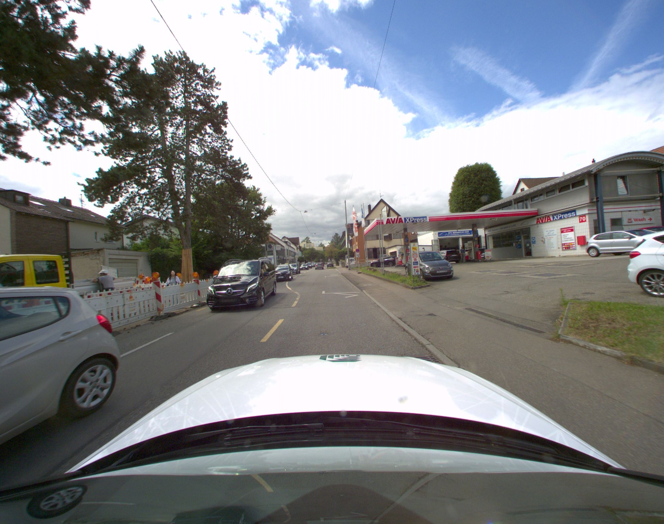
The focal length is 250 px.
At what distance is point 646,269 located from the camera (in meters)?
5.53

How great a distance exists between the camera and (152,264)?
21989 mm

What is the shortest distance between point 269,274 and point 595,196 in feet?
76.0

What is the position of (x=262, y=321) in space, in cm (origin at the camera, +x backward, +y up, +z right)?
(-681, -167, -203)

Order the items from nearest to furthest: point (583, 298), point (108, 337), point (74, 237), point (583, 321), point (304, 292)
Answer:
point (108, 337) < point (583, 321) < point (583, 298) < point (304, 292) < point (74, 237)

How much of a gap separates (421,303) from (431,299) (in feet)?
2.08

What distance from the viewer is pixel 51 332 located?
2.40m

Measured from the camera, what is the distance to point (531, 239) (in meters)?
23.5

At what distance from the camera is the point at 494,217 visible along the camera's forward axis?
72.4ft

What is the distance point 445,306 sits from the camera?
7444 mm

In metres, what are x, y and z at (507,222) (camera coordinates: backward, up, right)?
(-26.28, 3.96, 18.11)

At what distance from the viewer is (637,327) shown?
3.63 m

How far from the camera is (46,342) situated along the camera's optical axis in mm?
2321

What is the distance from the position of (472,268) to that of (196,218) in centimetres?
2538

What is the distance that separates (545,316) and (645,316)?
143 centimetres

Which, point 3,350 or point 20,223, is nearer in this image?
point 3,350

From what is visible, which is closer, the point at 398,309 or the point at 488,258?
the point at 398,309

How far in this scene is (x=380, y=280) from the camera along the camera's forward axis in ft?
54.6

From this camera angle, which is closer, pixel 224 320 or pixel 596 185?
pixel 224 320

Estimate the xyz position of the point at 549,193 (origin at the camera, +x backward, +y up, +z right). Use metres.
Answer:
(-21.31, 5.69, 18.23)

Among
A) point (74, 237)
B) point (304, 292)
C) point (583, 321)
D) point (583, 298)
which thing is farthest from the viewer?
point (74, 237)

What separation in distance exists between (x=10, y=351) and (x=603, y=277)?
13069mm

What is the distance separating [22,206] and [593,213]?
47329mm
